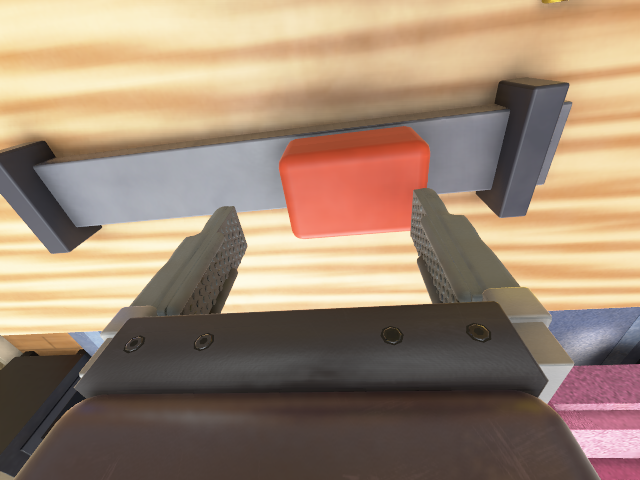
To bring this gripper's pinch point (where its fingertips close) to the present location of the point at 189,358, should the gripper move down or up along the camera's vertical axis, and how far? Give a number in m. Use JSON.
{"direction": "down", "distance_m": 0.038}

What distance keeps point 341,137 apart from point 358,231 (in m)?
0.062

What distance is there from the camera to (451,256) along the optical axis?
3.69 inches

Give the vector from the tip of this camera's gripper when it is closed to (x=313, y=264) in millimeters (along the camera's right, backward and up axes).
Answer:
(-9, -150, -38)

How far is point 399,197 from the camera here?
16.7 centimetres

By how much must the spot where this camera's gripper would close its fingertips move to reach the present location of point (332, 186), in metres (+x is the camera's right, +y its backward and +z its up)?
(0.006, -0.012, 0.021)

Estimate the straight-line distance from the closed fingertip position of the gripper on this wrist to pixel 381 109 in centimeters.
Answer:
11.7

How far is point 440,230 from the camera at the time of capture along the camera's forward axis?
10.7 cm

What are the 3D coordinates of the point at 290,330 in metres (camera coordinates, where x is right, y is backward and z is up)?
(-0.007, -0.064, -0.021)

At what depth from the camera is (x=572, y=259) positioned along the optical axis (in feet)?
0.930

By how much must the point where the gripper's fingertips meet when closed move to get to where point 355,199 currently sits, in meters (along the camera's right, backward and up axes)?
(0.020, -0.016, 0.014)

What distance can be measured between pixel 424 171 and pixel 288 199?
0.083m

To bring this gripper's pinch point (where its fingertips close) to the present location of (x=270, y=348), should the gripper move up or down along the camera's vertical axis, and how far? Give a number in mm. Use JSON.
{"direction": "down", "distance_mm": 35}

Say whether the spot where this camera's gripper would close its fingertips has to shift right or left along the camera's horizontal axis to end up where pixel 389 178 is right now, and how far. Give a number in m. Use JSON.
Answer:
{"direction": "right", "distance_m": 0.039}

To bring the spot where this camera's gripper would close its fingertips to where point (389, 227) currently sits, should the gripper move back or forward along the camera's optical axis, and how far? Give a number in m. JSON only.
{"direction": "forward", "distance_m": 0.026}

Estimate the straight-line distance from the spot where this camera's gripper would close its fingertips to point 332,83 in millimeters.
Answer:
117

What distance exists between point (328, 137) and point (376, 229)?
6.9 cm

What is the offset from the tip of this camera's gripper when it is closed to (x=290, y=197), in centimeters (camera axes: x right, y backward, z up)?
(-2.0, -1.8, 1.5)

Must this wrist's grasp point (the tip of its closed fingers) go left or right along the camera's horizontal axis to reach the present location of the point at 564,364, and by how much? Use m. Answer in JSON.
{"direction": "right", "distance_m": 0.052}

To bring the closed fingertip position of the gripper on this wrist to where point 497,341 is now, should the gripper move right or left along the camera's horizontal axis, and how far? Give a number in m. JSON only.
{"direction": "right", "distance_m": 0.034}
